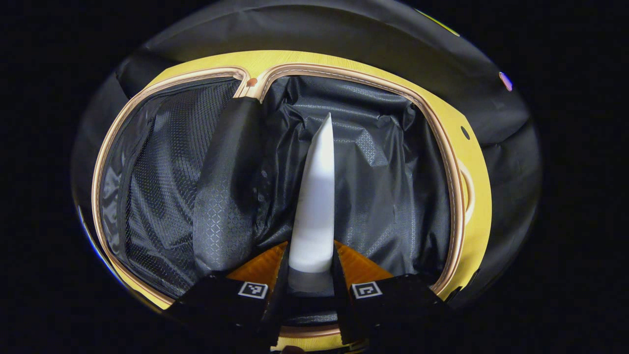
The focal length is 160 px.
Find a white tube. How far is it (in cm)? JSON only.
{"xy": [313, 226], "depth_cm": 12.3}
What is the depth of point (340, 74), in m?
0.14
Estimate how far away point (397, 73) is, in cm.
27.9
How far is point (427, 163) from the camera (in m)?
0.16
